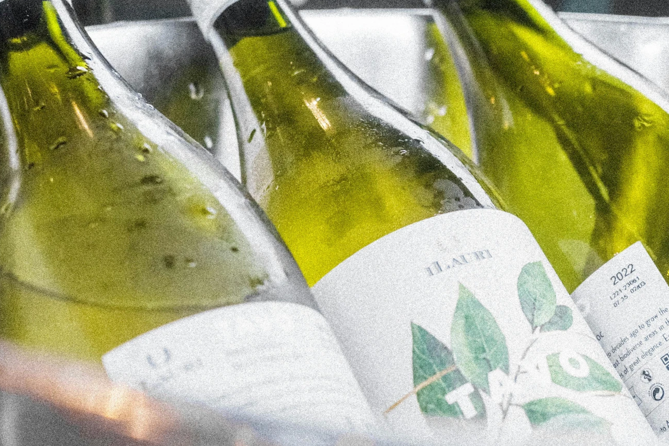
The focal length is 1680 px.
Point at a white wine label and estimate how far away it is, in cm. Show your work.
Pixel: (472, 335)
Edges: (339, 265), (649, 431)
Size in the image = sqrt((649 - 339)^2 + (431 - 265)^2) = 352 px
Actual size: about 10.6 cm
Depth = focal length * actual size / size in the image = 1680 * 10.6 / 352 = 50.6 cm
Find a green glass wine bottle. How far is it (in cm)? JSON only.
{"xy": [375, 202], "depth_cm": 59.1}
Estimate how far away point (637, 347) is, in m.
0.550
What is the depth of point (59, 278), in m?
0.540
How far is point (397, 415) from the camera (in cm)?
49.9
